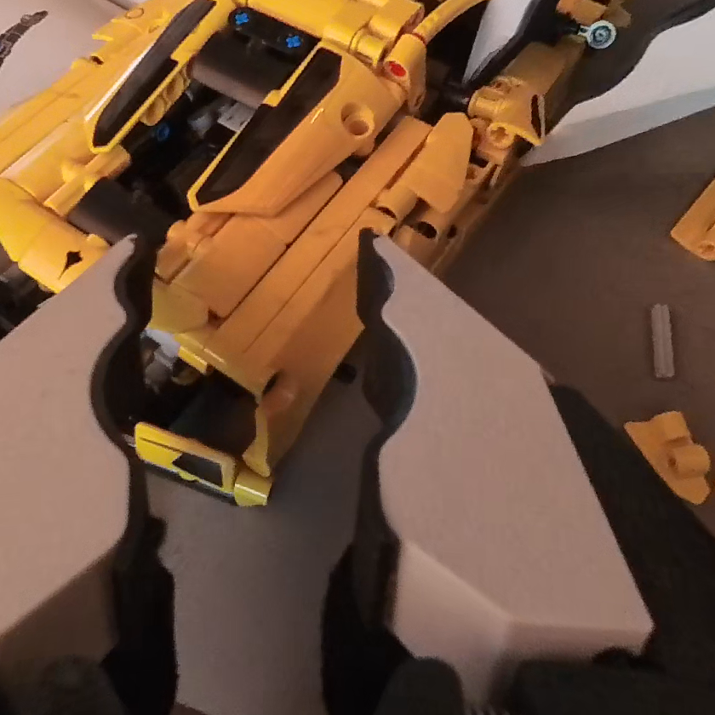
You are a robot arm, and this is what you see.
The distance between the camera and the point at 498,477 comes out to 8 cm.
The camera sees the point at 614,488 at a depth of 8 cm.
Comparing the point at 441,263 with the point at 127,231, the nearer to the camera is the point at 127,231.
